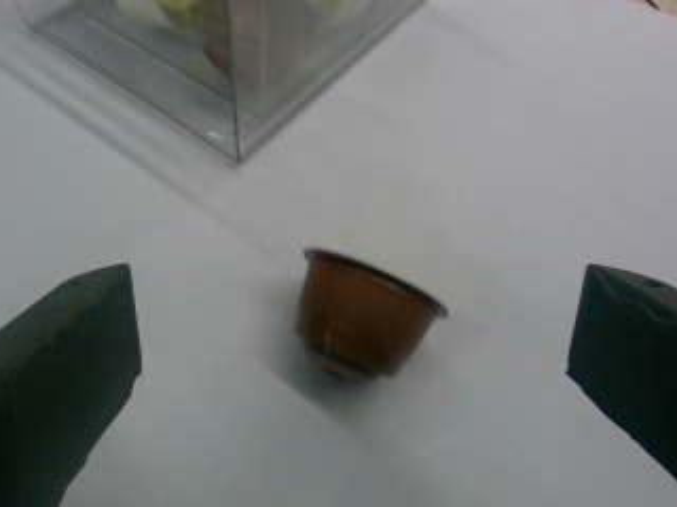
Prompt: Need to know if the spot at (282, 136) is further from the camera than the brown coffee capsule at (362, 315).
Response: Yep

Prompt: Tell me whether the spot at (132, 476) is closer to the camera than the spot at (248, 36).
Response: Yep

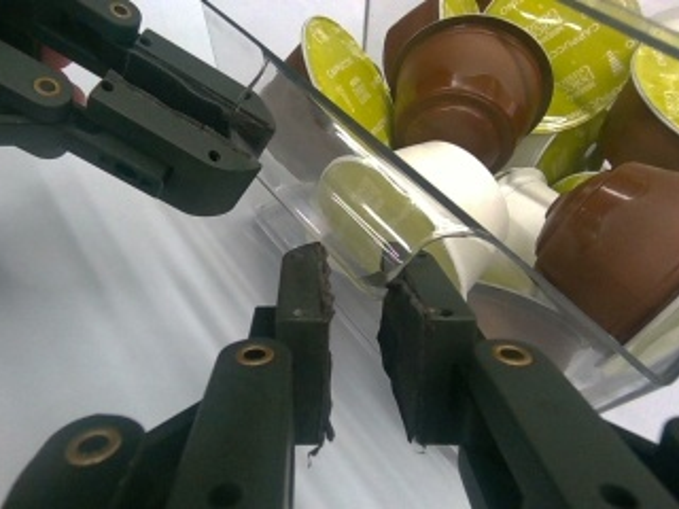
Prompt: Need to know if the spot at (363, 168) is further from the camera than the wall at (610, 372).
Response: Yep

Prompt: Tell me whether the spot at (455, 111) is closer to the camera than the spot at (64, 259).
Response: Yep

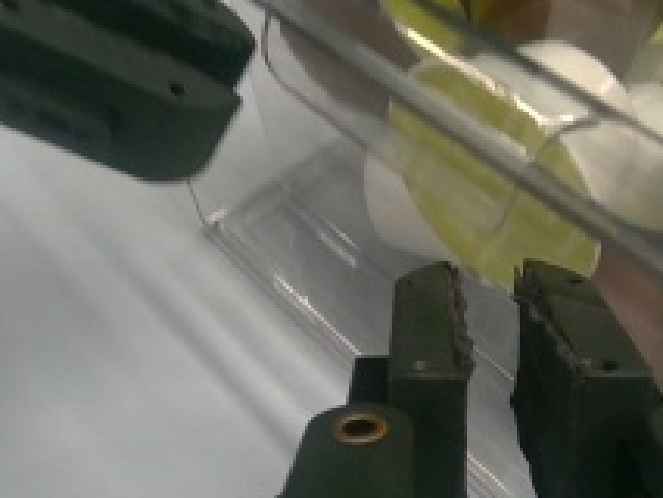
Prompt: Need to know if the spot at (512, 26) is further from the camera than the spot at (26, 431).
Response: Nope

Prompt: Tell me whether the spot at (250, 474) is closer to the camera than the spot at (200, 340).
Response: Yep

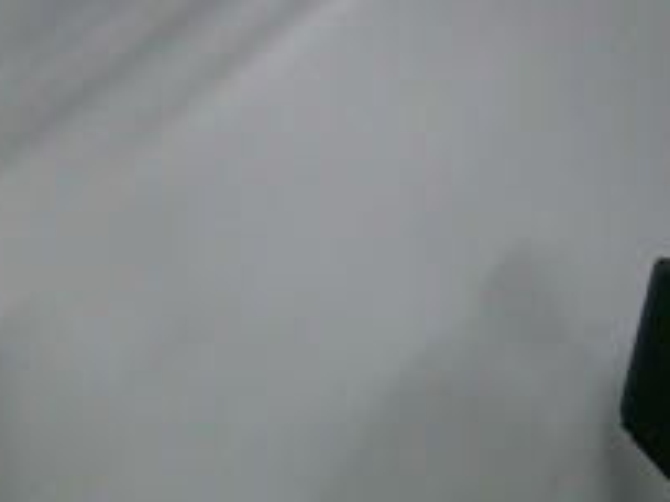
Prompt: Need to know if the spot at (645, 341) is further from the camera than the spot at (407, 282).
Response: Nope

